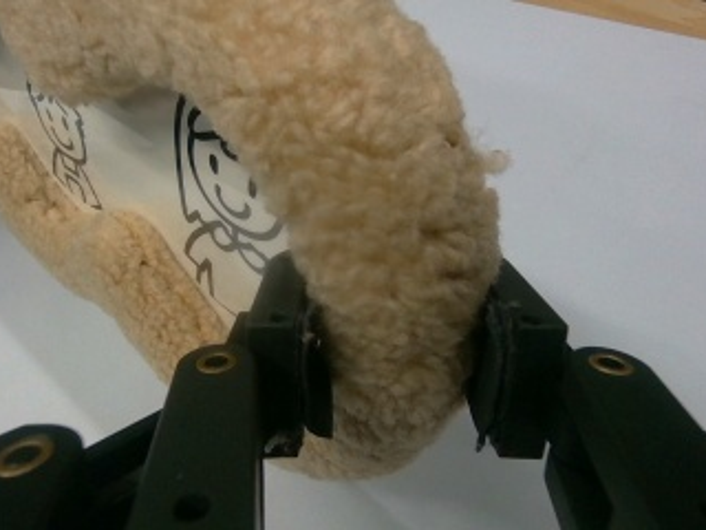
From where the picture was taken, pixel (265,166) is about 7.6 centimetres away.
Seen from the camera, pixel (568,184) lies at a depth of 22.5 centimetres.
From where the picture was taken, pixel (442,491) is about 15.4 centimetres away.
The z-distance from the camera to pixel (51,54) is 9.5 centimetres.
Between pixel (448,206) and pixel (230,449), the one that comes first in depth is pixel (230,449).
The distance from pixel (230,449) to pixel (448,206) is 4.8 centimetres.
From pixel (568,184) to pixel (265,166) it is 18.9 centimetres.
